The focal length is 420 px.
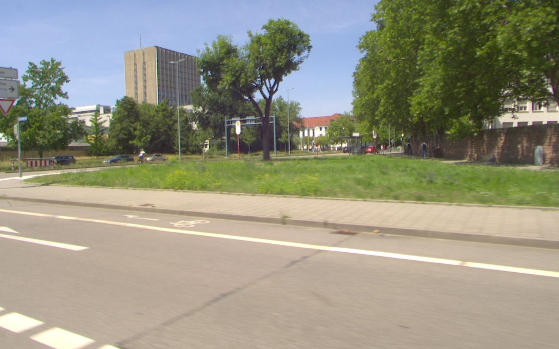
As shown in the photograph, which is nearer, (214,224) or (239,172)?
(214,224)

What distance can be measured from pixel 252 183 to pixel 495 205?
835cm

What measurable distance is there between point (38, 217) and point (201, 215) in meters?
4.25

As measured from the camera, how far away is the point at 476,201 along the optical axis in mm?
10351

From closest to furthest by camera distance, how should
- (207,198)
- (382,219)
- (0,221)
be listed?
(382,219) → (0,221) → (207,198)

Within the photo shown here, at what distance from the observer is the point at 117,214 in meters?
11.0

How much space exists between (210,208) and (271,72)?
21.6m

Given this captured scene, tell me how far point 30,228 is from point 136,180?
9.59m

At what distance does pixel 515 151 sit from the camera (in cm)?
2828

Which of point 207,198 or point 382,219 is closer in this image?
point 382,219

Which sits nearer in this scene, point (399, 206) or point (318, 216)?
point (318, 216)

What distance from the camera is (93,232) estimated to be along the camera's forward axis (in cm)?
843

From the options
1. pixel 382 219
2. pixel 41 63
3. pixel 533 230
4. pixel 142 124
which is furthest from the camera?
pixel 142 124

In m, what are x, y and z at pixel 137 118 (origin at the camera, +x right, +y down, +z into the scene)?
(-26.25, -9.96, 75.59)

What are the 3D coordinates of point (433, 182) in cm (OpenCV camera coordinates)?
(554, 26, 1539)

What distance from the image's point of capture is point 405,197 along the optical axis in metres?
11.3

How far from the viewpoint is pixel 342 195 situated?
12279 mm

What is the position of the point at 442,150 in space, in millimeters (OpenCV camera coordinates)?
(15790, -2277, 41108)

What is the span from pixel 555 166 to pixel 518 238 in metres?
21.0

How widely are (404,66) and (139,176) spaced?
85.2 feet

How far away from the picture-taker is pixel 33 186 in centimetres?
1815

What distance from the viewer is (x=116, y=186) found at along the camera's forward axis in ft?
54.4

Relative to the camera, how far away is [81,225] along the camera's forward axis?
9251 mm
